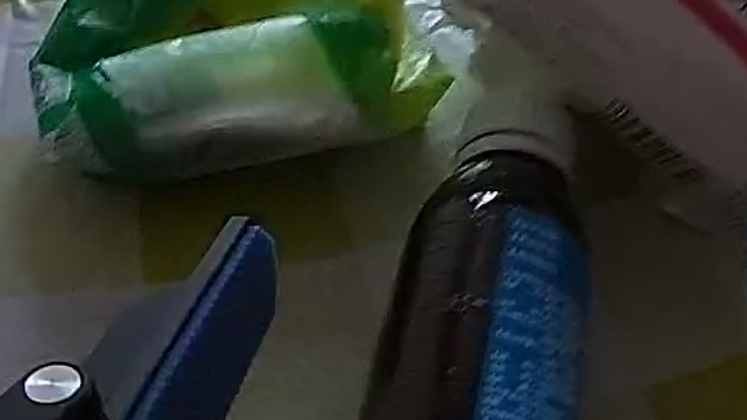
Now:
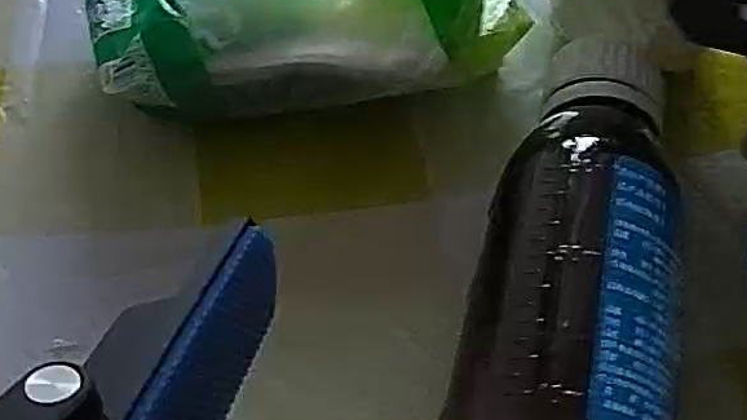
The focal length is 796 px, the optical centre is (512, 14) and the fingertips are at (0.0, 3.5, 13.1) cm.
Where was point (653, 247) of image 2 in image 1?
[544, 294]
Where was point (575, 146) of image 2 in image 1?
[479, 199]
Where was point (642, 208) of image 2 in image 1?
[534, 257]
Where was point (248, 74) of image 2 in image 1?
[173, 140]
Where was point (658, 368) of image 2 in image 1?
[545, 411]
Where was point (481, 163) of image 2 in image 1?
[400, 215]
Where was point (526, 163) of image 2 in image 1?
[432, 216]
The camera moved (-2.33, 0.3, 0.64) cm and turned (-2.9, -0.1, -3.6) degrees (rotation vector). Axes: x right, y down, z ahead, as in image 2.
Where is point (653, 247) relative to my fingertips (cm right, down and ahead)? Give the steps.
Match in image 1: (544, 294)
Lens distortion: small
Without the rotation = (544, 294) rotated by (2.9, 0.1, 3.6) degrees = (529, 251)
Shift in x = 529 - 653 = -124 px
Pixels from centre = 529 - 512 = 17 px
Depth = (focal length · move right - pixels from centre · move ahead) / shift = (796 · (-2.33) - 17 · 0.64) / (-124) = (-1854.68 - 10.88) / (-124) = -1865.56 / (-124) = 15.0 cm
Right of the camera ≈ 2.8 cm
Down from the camera ≈ 4.6 cm
From the fingertips = (right, down, depth) - fingertips = (2.8, 4.6, 15.0) - (0.0, 3.5, 13.1) = (2.8, 1.1, 1.9) cm
Between the fingers? no
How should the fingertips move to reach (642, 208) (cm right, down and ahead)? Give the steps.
Match in image 1: (534, 257)
Lens distortion: small
Without the rotation = (534, 257) rotated by (2.9, 0.1, 3.6) degrees = (521, 215)
Shift in x = 521 - 642 = -121 px
Pixels from centre = 521 - 512 = 9 px
Depth = (focal length · move right - pixels from centre · move ahead) / shift = (796 · (-2.33) - 9 · 0.64) / (-121) = (-1854.68 - 5.76) / (-121) = -1860.44 / (-121) = 15.4 cm
Right of the camera ≈ 2.6 cm
Down from the camera ≈ 3.9 cm
From the fingertips = (right, down, depth) - fingertips = (2.6, 3.9, 15.4) - (0.0, 3.5, 13.1) = (2.6, 0.4, 2.3) cm
Between the fingers? no
